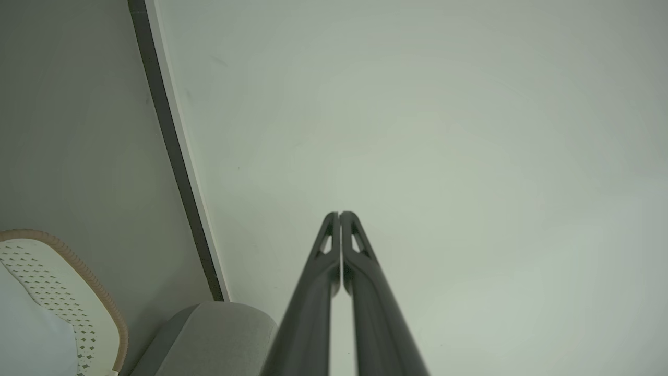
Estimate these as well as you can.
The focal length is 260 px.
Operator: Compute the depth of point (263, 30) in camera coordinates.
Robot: 58.1 cm
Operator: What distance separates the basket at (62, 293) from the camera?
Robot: 35.8 cm
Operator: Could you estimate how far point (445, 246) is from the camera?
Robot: 85.8 cm
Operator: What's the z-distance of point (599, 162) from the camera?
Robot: 69.3 cm
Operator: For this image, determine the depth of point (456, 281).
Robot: 93.0 cm
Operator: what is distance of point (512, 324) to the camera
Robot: 103.0 cm
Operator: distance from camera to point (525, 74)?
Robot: 60.4 cm
